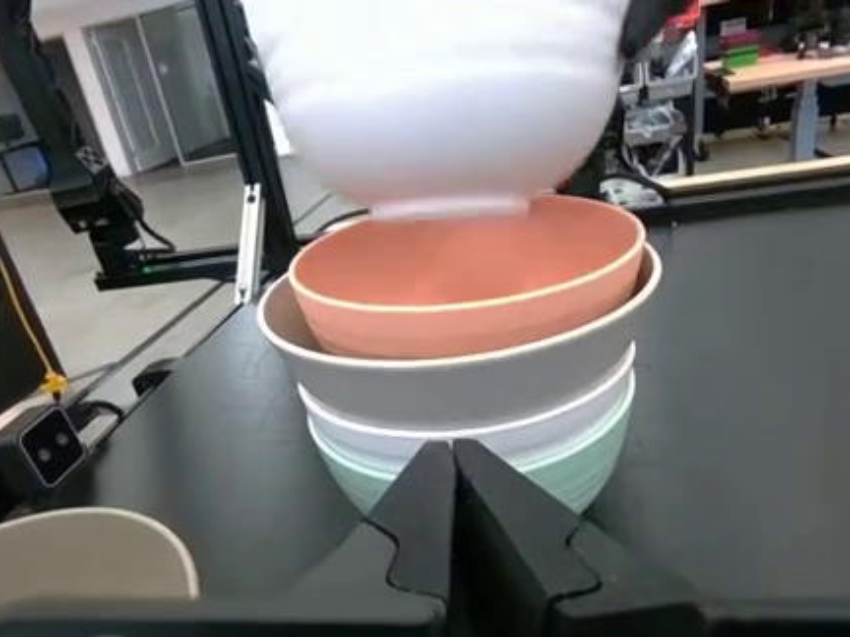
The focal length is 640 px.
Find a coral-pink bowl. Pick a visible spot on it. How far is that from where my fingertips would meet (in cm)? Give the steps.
Where the fingertips would meet: pixel (449, 464), depth ≈ 10.9 cm
Coral-pink bowl: pixel (473, 280), depth ≈ 30.7 cm
Forward = object depth - fingertip depth = 30.7 - 10.9 = 19.8 cm
Right of the fingertips ≈ 3.1 cm
Down from the fingertips ≈ -5.5 cm
Distance = √(forward² + right² + down²) = √(19.8² + 3.1² + (-5.5)²) = 20.8 cm
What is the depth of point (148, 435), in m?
0.469
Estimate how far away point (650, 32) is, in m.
0.237
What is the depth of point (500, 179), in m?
0.250
